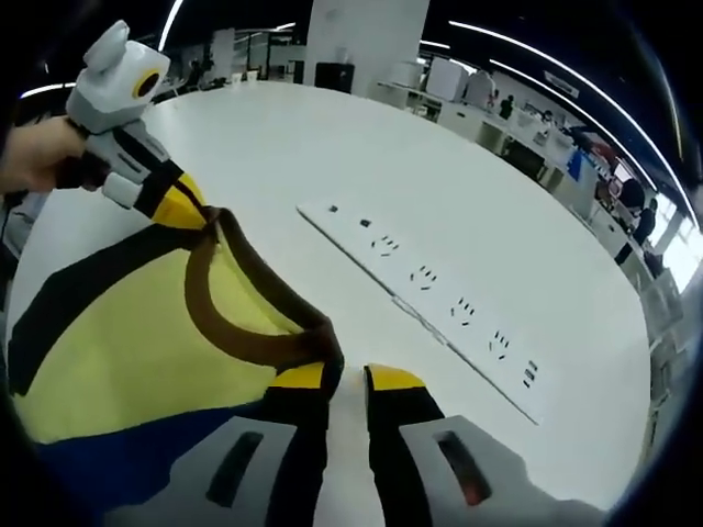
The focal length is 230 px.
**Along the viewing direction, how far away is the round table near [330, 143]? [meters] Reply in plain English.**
The range from the camera to the round table near [330, 143] is 0.340 m.

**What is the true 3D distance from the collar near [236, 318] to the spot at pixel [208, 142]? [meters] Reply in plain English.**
The actual distance between the collar near [236, 318] and the spot at pixel [208, 142] is close to 0.365 m.

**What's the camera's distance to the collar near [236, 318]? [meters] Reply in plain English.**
Measured from the camera, the collar near [236, 318] is 0.130 m away.

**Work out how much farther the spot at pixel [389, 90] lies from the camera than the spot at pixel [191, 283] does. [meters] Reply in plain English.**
The additional distance from the camera to the spot at pixel [389, 90], beyond the spot at pixel [191, 283], is 1.908 m.

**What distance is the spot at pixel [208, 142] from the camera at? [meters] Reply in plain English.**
The spot at pixel [208, 142] appears at a camera distance of 0.321 m.

